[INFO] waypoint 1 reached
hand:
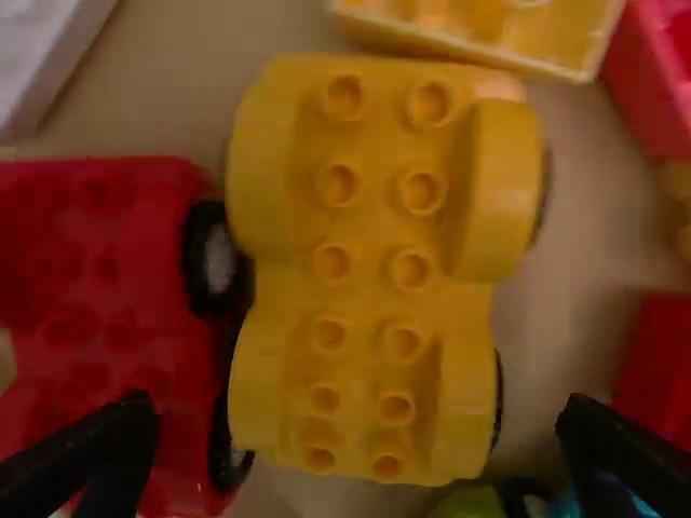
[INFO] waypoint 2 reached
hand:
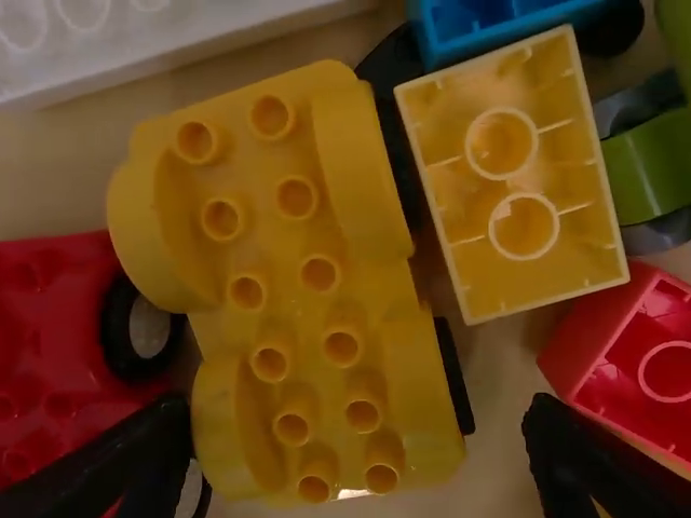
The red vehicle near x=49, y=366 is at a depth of 9.3cm.
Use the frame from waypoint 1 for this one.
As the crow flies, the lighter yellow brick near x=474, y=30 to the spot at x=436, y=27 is 0.7cm.
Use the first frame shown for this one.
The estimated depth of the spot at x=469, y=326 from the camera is 8.1cm.
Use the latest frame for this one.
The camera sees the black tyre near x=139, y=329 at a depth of 10.2cm.
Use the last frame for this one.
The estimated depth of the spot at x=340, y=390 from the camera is 8.8cm.
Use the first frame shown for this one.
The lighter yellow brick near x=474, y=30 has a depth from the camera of 7.7cm.
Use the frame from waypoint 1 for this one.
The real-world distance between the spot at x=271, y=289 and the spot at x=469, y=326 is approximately 3.9cm.
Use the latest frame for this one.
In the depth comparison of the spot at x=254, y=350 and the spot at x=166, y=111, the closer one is the spot at x=254, y=350.
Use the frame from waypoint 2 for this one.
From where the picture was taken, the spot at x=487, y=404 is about 11.2cm away.
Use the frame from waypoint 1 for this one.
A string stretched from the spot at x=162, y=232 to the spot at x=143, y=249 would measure 0.5cm.
